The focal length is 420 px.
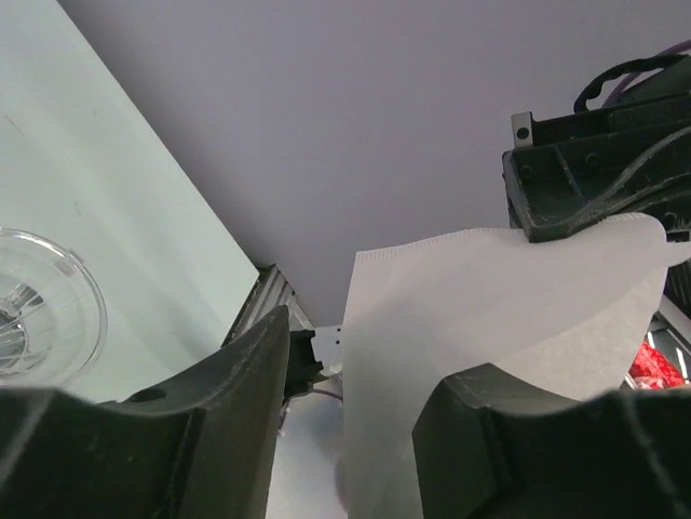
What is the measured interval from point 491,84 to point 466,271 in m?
0.639

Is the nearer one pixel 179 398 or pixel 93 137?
pixel 179 398

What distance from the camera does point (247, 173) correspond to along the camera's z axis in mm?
827

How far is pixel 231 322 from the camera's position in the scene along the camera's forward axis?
713mm

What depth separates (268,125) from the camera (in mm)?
780

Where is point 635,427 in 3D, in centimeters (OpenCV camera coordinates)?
(2.3, 1.3, 3.4)

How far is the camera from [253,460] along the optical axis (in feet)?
0.310

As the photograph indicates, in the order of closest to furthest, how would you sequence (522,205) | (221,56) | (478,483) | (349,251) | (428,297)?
(478,483) < (428,297) < (522,205) < (221,56) < (349,251)

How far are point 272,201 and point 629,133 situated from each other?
0.715 meters

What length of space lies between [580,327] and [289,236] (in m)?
0.786

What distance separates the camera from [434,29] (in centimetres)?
65.7

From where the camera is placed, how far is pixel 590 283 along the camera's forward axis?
136 mm

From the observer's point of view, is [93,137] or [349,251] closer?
[93,137]

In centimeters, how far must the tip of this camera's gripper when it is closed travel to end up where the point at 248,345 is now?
5.0

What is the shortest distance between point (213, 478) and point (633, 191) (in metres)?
0.187

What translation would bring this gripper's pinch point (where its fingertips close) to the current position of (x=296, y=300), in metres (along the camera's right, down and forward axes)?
(-0.118, 0.066, 0.805)

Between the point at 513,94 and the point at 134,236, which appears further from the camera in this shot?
the point at 513,94

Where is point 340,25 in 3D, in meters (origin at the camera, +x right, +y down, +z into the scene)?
(-0.014, -0.387, 0.684)

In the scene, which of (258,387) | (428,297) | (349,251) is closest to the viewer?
(258,387)

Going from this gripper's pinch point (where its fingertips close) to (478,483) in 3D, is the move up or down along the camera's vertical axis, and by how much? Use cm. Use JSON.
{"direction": "down", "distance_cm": 1.7}

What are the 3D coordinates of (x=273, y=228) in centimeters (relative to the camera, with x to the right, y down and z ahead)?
(-15.7, -7.1, 87.8)

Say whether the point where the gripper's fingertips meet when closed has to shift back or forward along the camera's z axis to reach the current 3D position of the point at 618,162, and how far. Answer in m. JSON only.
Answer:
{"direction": "forward", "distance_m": 0.050}

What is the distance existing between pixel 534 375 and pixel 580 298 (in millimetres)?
31

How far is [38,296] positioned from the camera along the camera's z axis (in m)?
0.290

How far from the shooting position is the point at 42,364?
0.879ft

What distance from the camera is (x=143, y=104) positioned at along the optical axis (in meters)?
0.779

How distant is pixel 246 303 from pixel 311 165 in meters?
0.288
